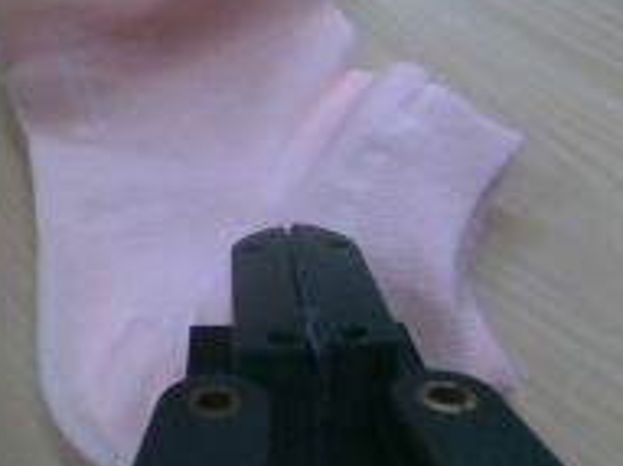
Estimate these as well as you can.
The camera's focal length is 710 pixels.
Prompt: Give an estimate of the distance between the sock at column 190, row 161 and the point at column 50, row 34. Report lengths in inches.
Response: Roughly 1.8 inches in a straight line.

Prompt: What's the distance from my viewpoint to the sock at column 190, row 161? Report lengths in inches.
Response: That's 4.9 inches.

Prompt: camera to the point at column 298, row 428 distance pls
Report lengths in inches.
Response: It's roughly 2.8 inches from the lens.

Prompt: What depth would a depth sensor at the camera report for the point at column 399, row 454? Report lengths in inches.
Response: It's 2.6 inches away.

